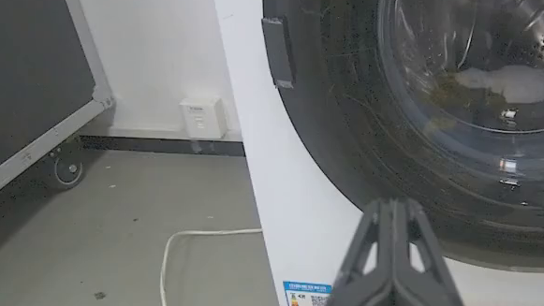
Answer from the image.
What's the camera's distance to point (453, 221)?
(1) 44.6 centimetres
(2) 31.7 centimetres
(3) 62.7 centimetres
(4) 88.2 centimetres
(1) 44.6 centimetres
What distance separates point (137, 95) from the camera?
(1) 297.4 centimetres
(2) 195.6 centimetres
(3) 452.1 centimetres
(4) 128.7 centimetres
(4) 128.7 centimetres
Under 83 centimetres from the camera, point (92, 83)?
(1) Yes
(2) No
(2) No
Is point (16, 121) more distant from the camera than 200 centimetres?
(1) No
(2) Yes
(1) No
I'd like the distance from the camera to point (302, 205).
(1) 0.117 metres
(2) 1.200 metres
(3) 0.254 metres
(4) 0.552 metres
(4) 0.552 metres
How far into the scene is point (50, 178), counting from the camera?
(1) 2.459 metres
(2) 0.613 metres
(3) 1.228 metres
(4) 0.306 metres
(3) 1.228 metres
